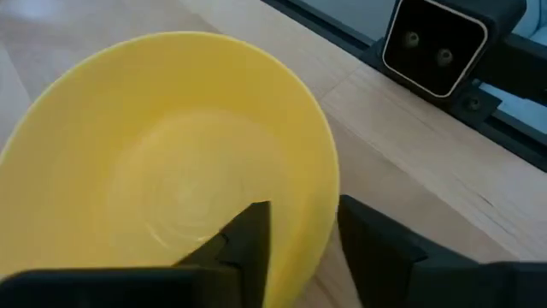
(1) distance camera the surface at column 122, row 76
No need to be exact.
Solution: It's 12 centimeters away.
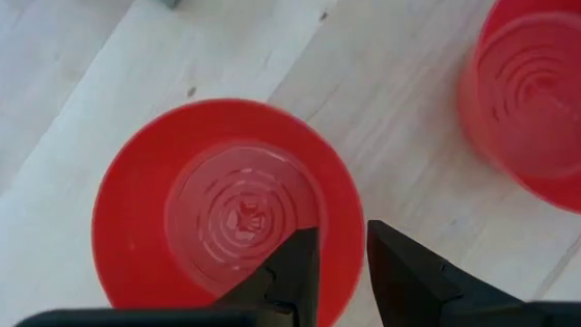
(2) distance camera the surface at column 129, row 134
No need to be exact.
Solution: It's 19 centimeters away.
